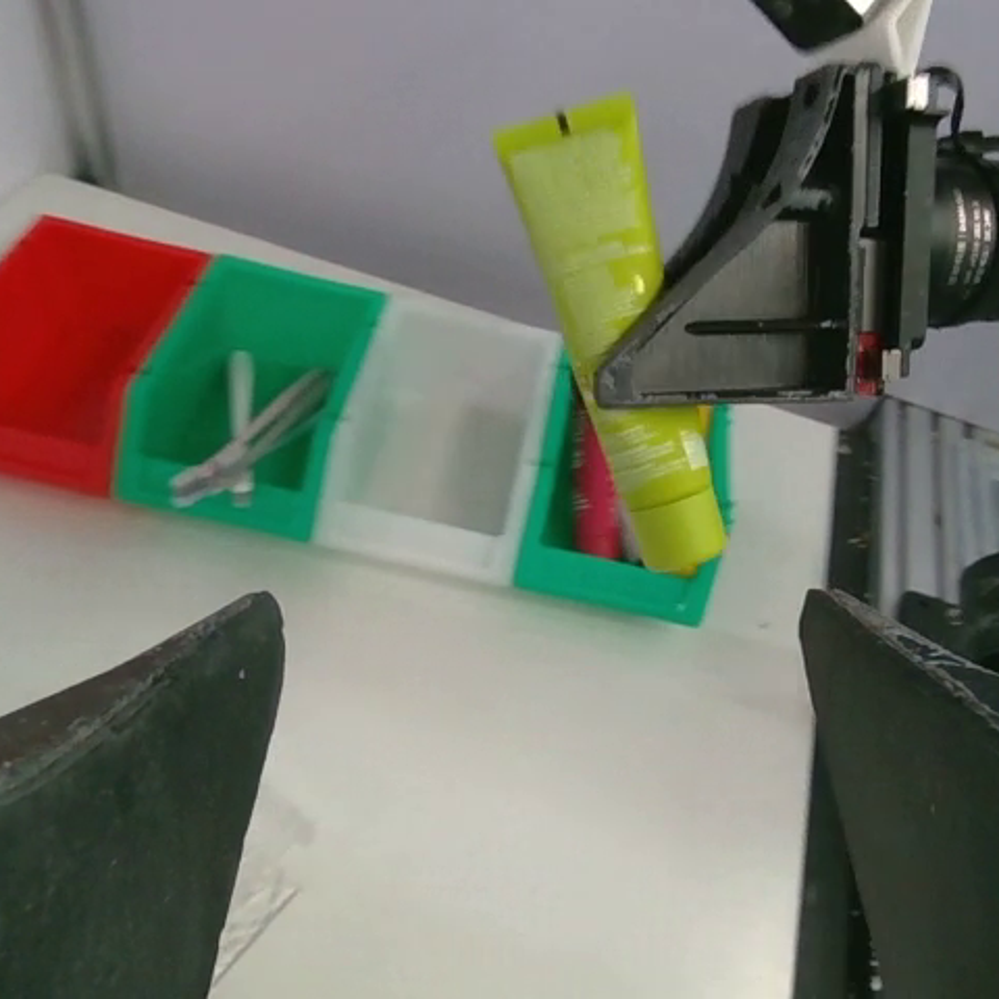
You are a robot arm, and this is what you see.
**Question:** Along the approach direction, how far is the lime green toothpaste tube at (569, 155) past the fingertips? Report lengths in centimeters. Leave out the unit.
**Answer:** 17.5

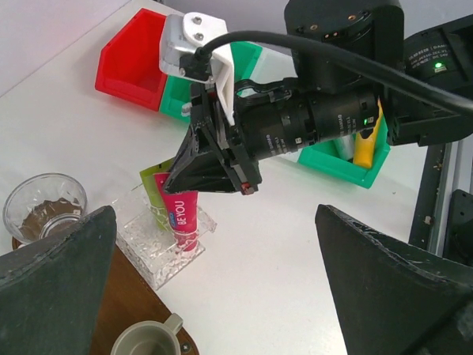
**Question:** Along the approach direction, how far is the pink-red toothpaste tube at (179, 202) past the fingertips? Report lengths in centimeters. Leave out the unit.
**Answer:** 12.5

